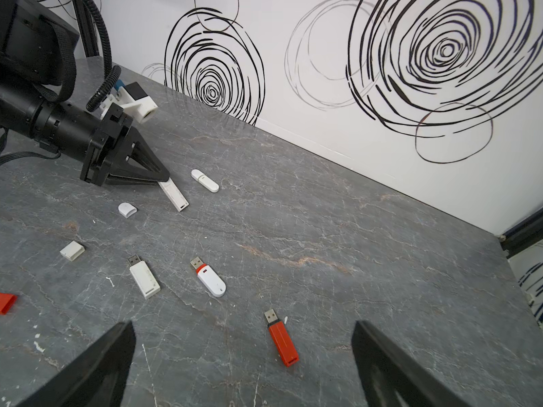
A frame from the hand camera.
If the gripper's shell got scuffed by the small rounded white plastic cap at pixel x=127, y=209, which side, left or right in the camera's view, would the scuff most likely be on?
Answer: left
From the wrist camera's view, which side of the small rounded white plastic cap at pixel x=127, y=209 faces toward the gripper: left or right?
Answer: right
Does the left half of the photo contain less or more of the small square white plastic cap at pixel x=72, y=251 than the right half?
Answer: more
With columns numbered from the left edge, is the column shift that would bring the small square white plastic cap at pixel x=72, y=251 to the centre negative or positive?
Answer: positive
